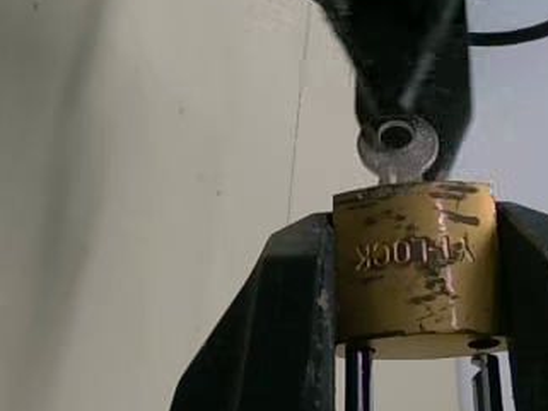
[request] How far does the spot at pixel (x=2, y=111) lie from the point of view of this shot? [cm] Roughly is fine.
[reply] 23
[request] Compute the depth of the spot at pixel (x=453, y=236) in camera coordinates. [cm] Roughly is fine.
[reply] 9
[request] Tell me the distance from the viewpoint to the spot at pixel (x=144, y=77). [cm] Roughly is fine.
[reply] 31
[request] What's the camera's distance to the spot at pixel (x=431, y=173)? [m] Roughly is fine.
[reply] 0.11
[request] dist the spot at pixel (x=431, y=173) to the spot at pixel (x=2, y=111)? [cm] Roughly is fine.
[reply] 17
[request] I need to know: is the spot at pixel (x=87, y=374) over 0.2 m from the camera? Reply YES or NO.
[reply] YES
